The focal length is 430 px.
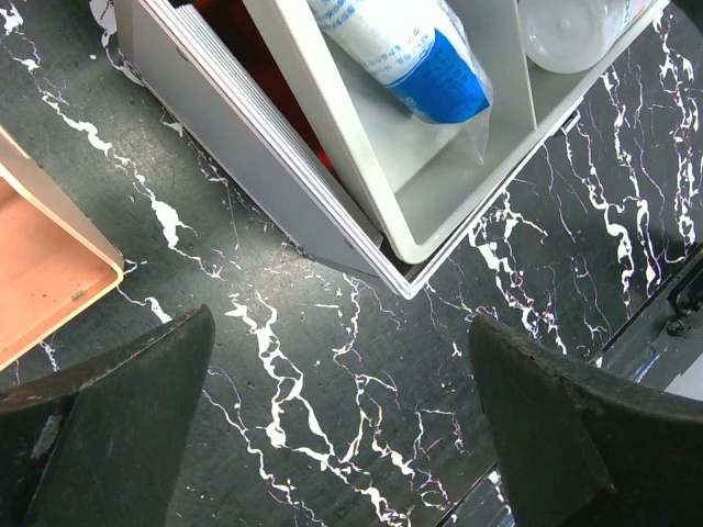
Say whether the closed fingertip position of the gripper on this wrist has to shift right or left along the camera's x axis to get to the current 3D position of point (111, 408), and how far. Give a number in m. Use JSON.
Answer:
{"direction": "left", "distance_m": 0.045}

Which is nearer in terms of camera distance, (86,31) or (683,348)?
(86,31)

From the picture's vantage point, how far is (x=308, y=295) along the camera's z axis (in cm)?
29.5

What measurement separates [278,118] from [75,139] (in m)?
0.139

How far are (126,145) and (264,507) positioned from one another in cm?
25.7

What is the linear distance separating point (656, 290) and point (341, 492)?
407mm

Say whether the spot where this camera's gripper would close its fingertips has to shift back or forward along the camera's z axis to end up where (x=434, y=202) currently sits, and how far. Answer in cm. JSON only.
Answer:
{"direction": "forward", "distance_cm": 3.5}

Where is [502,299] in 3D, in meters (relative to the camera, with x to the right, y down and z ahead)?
(0.138, 0.029, 0.374)

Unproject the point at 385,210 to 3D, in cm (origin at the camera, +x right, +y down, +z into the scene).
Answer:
(1.4, -1.9, 14.8)

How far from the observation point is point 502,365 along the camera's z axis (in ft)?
0.385

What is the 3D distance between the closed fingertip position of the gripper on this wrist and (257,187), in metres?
0.115

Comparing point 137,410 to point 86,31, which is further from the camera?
point 86,31

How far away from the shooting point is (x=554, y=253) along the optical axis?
1.290 feet

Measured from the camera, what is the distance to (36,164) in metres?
0.218

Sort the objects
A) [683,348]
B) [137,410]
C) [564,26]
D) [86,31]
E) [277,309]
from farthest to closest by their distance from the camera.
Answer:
[683,348] → [277,309] → [86,31] → [564,26] → [137,410]

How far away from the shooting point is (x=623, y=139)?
0.411m

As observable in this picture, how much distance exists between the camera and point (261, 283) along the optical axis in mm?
280

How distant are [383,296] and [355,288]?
2.5 cm

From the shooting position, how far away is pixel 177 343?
0.120m

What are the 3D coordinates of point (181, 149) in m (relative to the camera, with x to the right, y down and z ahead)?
(-0.093, -0.067, 0.246)

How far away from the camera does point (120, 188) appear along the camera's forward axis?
0.236 m

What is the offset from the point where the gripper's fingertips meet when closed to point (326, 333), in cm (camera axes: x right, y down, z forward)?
(-1.0, 2.8, 15.6)

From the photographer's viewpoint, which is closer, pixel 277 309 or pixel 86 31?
pixel 86 31

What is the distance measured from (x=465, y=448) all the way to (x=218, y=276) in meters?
0.271

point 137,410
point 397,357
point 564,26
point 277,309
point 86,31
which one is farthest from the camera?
point 397,357

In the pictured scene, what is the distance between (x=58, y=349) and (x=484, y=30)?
0.265m

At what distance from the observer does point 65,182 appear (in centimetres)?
22.5
